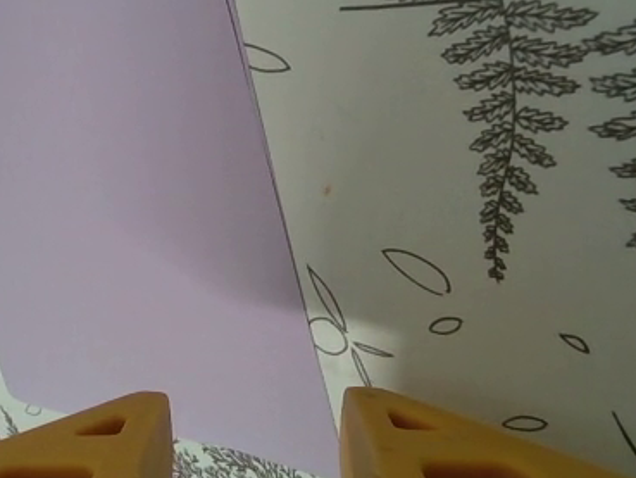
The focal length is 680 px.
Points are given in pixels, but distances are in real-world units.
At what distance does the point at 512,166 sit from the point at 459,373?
31 mm

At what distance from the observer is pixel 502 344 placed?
0.088m

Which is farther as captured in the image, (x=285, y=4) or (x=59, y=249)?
(x=59, y=249)

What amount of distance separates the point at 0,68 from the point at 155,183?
0.143 feet

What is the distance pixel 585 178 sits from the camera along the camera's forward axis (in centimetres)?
7.4

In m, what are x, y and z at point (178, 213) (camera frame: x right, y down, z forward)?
(-0.023, -0.004, 0.113)

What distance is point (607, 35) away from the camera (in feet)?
0.220

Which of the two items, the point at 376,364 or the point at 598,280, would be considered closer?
the point at 598,280

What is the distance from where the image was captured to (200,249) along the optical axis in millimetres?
113

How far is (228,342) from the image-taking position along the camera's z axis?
0.119 m

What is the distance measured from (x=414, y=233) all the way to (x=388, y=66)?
0.071 ft

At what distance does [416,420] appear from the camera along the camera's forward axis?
0.085 m

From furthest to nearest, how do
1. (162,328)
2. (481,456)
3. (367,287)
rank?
1. (162,328)
2. (367,287)
3. (481,456)

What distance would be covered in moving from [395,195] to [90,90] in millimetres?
59

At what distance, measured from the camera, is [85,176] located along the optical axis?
12.3cm

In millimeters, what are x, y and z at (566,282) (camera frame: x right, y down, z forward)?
(28, 5, 80)

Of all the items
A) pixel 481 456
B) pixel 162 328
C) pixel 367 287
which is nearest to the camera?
pixel 481 456

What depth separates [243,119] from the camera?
9.6 cm

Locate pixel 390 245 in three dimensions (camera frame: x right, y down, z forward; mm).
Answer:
(9, 1, 91)

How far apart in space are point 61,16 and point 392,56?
6.2 cm

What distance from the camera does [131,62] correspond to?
0.104 meters

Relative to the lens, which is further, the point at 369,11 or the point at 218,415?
the point at 218,415

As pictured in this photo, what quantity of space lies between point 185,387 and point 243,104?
0.202 ft
